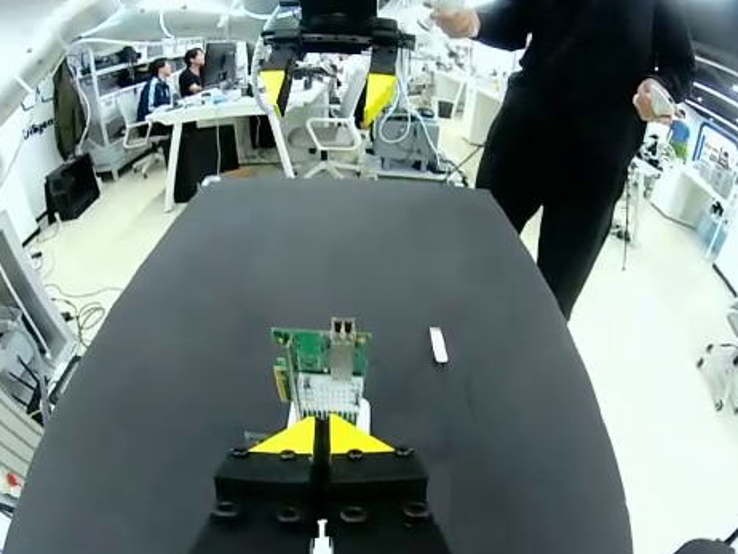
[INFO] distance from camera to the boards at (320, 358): 22.2 cm
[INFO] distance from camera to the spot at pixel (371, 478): 7.0 cm
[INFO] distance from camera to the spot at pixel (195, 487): 23.6 cm
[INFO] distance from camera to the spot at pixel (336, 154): 254.8 cm
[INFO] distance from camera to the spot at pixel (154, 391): 30.9 cm
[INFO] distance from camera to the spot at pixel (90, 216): 214.4 cm
